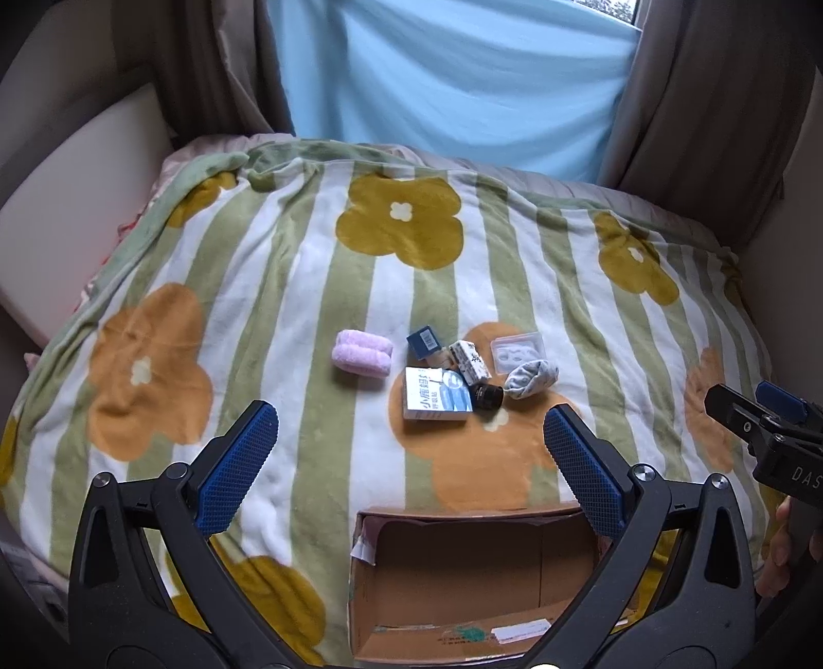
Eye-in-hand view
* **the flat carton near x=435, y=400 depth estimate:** 0.385 m
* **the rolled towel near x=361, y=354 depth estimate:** 0.406 m
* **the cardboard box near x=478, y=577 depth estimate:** 0.279 m
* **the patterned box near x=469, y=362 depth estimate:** 0.410 m
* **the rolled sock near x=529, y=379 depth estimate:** 0.396 m
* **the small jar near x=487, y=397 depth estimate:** 0.397 m
